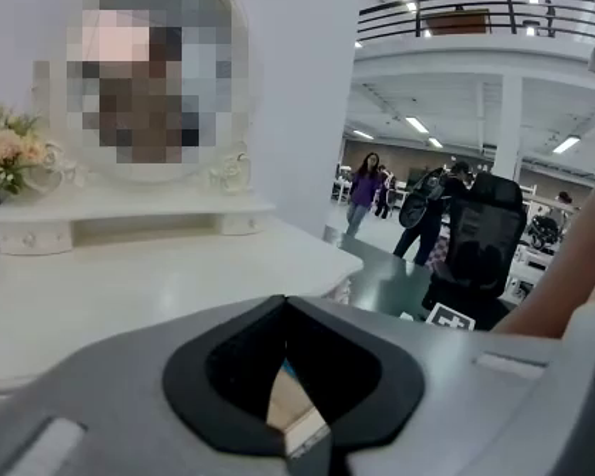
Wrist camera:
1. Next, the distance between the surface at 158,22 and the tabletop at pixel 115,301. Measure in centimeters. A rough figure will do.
I'd say 71 cm.
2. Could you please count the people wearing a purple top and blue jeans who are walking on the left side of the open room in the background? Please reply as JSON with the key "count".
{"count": 1}
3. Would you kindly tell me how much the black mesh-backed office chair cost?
I'm sorry, but the price of the chair can't be told from a photo.
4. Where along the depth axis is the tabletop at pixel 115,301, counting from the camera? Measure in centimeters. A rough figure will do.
30 cm.
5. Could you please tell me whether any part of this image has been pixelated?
Yes, an area at the upper left, within the round mirror, is pixelated.
